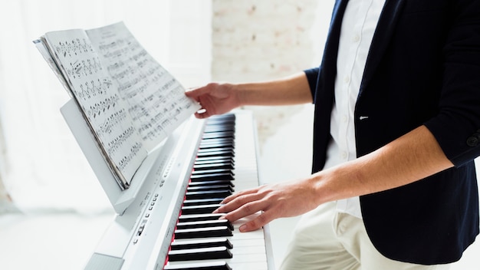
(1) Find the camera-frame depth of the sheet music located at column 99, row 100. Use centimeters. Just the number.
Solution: 109.7
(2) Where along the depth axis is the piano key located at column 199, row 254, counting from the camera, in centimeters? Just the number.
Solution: 97.7
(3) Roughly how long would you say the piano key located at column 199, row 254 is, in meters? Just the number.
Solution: 0.096
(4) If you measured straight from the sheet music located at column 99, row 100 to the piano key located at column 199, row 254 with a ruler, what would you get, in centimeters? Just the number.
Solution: 32.3
